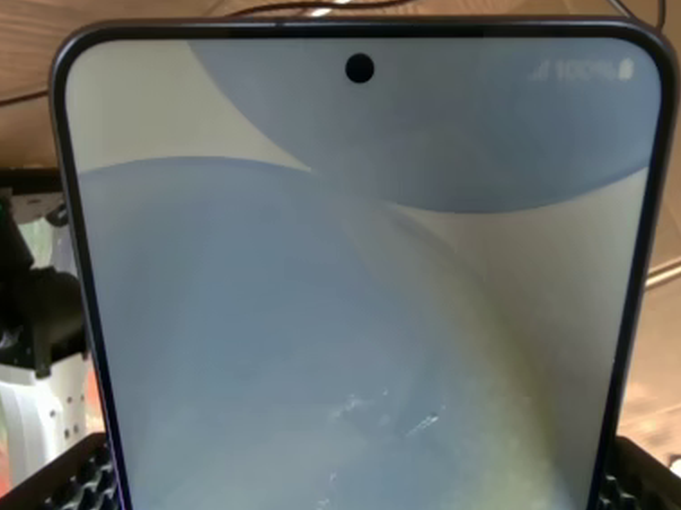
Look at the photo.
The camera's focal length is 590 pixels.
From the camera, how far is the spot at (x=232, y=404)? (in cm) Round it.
8 centimetres, roughly.
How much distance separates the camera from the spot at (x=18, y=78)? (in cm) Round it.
That's 40 centimetres.
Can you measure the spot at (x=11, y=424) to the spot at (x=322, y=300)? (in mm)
About 517 millimetres, straight-line.
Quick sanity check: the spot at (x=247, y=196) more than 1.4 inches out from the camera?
yes
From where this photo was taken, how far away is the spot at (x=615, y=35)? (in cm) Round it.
Close to 7 centimetres.
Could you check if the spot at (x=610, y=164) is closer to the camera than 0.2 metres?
yes
